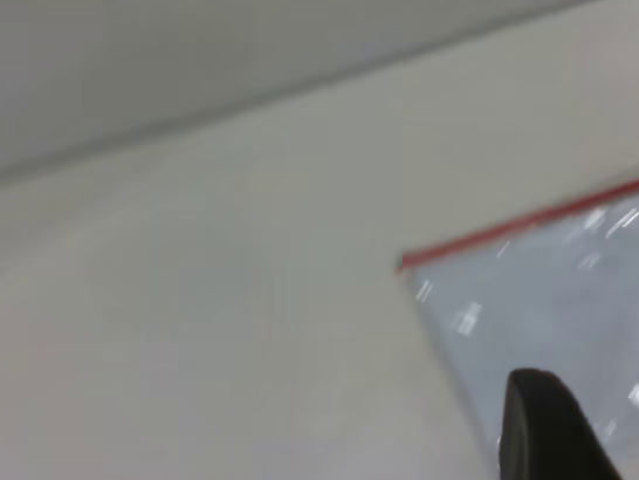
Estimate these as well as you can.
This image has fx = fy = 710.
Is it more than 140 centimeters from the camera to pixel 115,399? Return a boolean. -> False
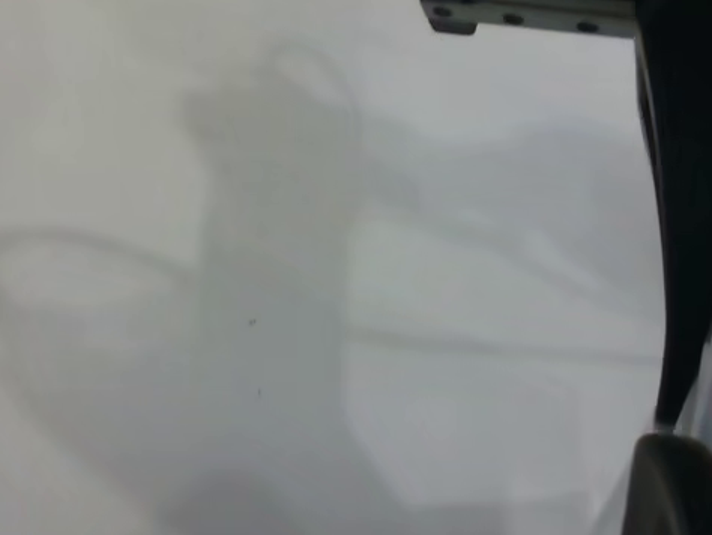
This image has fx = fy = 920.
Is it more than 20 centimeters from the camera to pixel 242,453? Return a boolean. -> True
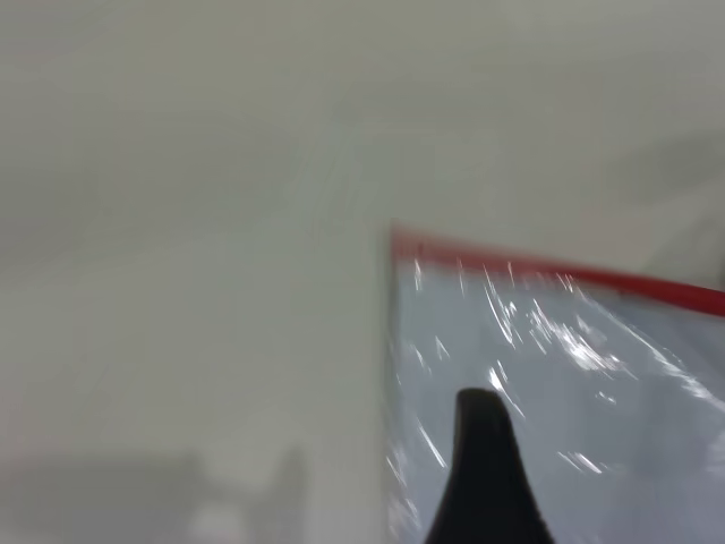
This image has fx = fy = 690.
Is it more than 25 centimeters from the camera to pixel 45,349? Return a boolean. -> True
